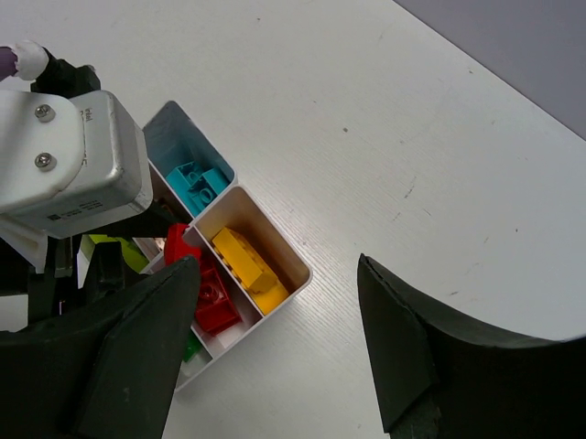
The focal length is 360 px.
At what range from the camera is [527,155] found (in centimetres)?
45.9

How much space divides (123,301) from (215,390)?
0.994ft

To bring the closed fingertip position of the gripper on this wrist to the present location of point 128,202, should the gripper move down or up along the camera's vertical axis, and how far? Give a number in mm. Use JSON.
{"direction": "up", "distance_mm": 25}

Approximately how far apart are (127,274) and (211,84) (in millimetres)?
349

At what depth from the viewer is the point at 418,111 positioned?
0.47 meters

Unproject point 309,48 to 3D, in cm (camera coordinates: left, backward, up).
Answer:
(-2.3, -48.9, 24.1)

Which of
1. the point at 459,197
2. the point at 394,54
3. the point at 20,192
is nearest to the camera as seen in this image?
the point at 20,192

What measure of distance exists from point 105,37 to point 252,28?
19.7 cm

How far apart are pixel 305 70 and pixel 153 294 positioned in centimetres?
44.2

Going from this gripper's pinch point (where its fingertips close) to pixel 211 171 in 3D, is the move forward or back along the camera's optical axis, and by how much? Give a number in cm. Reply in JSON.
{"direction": "forward", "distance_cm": 16.6}

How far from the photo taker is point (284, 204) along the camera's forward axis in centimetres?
42.1

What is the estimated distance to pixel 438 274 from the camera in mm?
407

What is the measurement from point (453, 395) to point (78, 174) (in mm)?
120

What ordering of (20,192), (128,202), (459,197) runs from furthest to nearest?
(459,197) > (128,202) > (20,192)

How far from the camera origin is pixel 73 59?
464 mm

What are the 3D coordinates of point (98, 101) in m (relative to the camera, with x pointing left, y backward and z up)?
(0.066, -0.119, 0.041)

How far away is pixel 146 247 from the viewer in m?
0.34

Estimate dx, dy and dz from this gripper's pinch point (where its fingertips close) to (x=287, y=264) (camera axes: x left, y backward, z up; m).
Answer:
(-0.002, -0.167, -0.019)

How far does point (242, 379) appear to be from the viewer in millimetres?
363

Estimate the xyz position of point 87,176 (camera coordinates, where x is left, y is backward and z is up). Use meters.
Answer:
(0.066, -0.114, 0.015)

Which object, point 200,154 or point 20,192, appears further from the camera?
point 200,154

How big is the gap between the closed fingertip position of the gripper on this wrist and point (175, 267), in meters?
0.04

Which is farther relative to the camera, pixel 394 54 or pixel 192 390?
pixel 394 54

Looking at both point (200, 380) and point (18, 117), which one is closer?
point (18, 117)

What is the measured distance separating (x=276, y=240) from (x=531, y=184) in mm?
356

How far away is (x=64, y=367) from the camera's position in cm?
6.3

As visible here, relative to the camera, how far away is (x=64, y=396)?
2.49 inches
